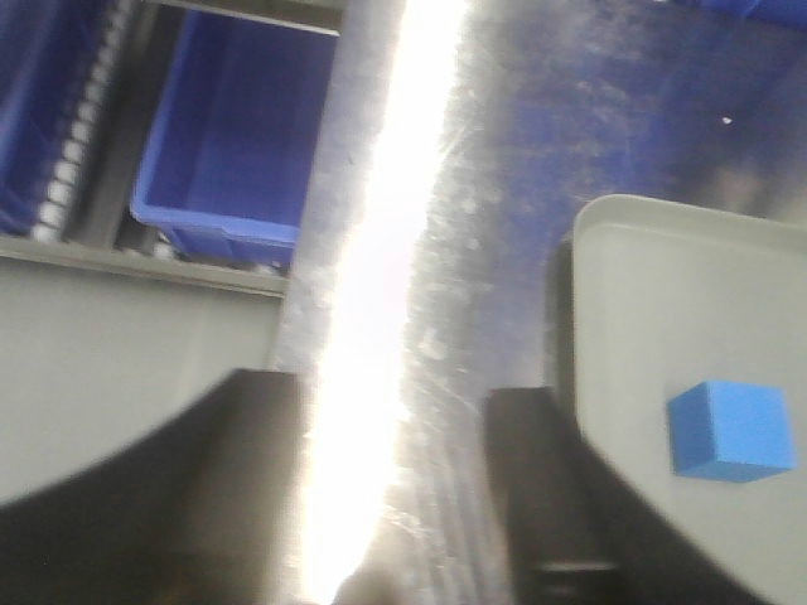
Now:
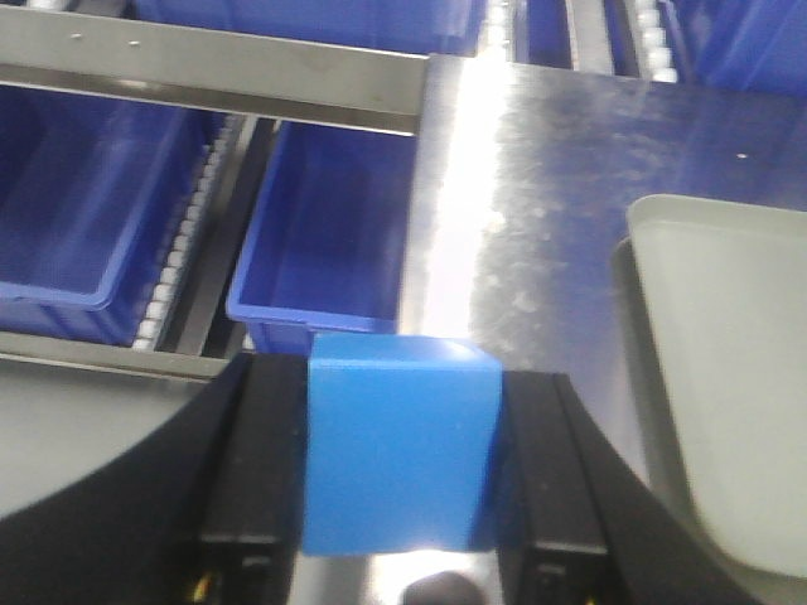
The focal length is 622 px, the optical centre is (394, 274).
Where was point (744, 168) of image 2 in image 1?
[724, 138]
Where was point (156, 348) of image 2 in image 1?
[64, 236]
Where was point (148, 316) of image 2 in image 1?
[49, 201]
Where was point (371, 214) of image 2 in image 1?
[308, 83]
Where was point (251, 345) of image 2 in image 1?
[167, 239]
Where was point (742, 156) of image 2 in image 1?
[726, 121]
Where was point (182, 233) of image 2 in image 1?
[88, 100]
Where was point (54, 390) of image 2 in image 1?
out of view
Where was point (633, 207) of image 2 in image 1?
[585, 210]
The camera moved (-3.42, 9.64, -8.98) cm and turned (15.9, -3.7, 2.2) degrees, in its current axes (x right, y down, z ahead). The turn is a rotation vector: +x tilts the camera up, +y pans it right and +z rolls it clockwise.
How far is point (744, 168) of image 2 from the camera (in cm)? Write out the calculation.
Same point in image 1: (724, 138)
Lens distortion: small
Corrected for the turn = (724, 138) rotated by (-15.9, 3.7, -2.2) degrees = (766, 298)
Shift in y = 298 − 168 = 130 px
Pixels from centre = 298 − 274 = 24 px
Depth = (focal length × move down − pixels from centre × move ahead) ÷ shift = (622 × 9.64 − 24 × (-8.98)) ÷ 130 = (5996.08 − (-215.52)) ÷ 130 = 6211.6 ÷ 130 = 47.8 cm
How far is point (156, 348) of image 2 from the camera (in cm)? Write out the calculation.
Same point in image 1: (64, 236)
Lens distortion: small
Corrected for the turn = (64, 236) rotated by (-15.9, 3.7, -2.2) degrees = (109, 421)
Shift in y = 421 − 348 = 73 px
Pixels from centre = 421 − 274 = 147 px
Depth = (focal length × move down − pixels from centre × move ahead) ÷ shift = (622 × 9.64 − 147 × (-8.98)) ÷ 73 = (5996.08 − (-1320.06)) ÷ 73 = 7316.14 ÷ 73 = 100.2 cm
